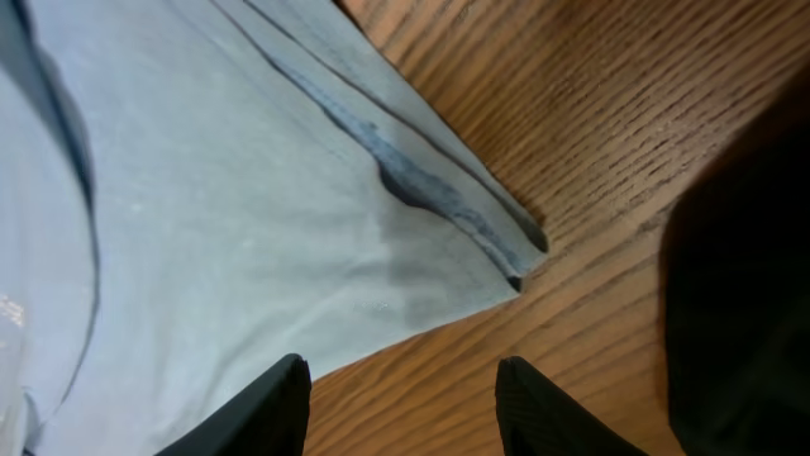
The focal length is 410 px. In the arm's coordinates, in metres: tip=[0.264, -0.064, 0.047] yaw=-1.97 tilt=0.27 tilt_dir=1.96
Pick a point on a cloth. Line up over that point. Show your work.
Cloth: at (274, 219)
Going straight down, the gripper lands at: (432, 238)
Offset right in the image ≈ -0.057 m
Offset up in the image ≈ 0.000 m
Image right, in the arm's axes = (cos(yaw), sin(yaw)) = (cos(-1.97), sin(-1.97)) = (-0.389, -0.921)
Image up, in the arm's axes = (-sin(yaw), cos(yaw)) = (0.921, -0.389)
Move = offset right × image right + offset up × image up = -0.057 × (-0.389, -0.921) + 0.000 × (0.921, -0.389) = (0.022, 0.052) m
New position = tip + move = (0.264, -0.064) + (0.022, 0.052) = (0.286, -0.012) m
Distance to move = √(0.022² + 0.052²) = 0.056 m
Lined up to begin with (within 0.02 m)? 0.056 ≥ 0.02, so no
